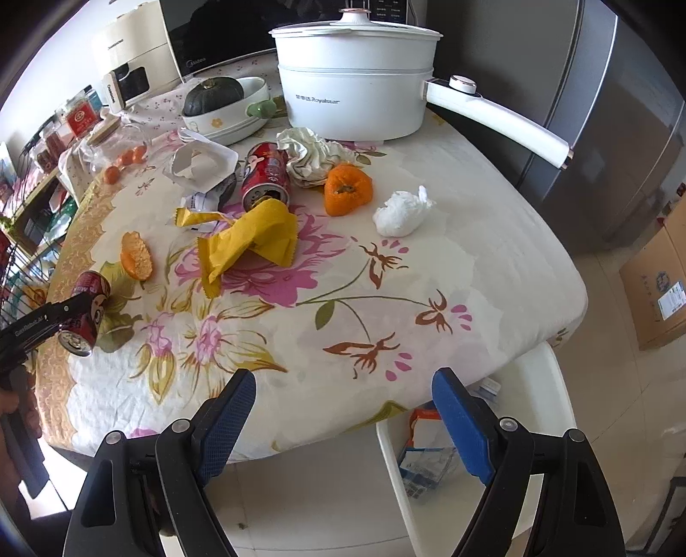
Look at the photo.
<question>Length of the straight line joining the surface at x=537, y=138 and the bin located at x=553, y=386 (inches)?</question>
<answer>They're about 11.6 inches apart.</answer>
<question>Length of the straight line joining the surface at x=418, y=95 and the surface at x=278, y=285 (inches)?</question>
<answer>They're about 11.7 inches apart.</answer>
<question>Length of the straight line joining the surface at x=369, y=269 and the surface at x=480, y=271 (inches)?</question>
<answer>They're about 4.2 inches apart.</answer>
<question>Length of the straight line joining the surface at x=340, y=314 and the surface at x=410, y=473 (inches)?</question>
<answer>They're about 13.3 inches apart.</answer>
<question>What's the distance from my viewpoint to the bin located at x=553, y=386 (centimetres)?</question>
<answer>Approximately 22.6 centimetres.</answer>
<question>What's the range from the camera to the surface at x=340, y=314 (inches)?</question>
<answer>I'd estimate 8.3 inches.</answer>
